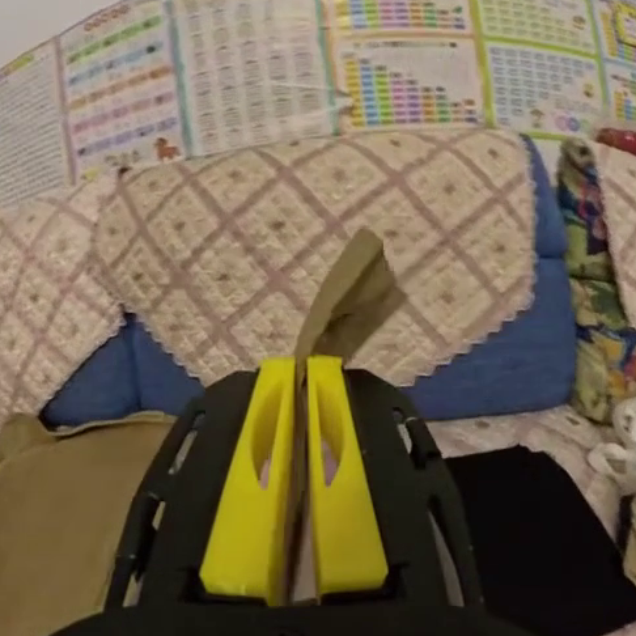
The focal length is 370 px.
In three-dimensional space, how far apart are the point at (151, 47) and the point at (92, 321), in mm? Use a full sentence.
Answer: The distance separating the point at (151, 47) and the point at (92, 321) is roughly 1172 millimetres.
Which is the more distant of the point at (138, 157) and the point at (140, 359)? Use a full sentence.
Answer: Of the point at (138, 157) and the point at (140, 359), the camera is farther from the point at (138, 157).
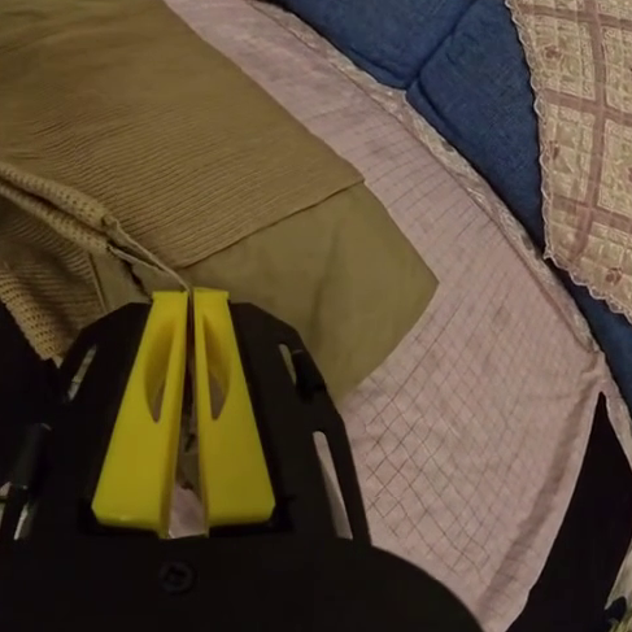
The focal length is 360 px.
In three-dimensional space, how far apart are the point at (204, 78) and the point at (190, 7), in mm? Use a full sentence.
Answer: The distance separating the point at (204, 78) and the point at (190, 7) is roughly 356 millimetres.
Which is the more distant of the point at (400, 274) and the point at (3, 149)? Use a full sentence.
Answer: Of the point at (400, 274) and the point at (3, 149), the camera is farther from the point at (400, 274).
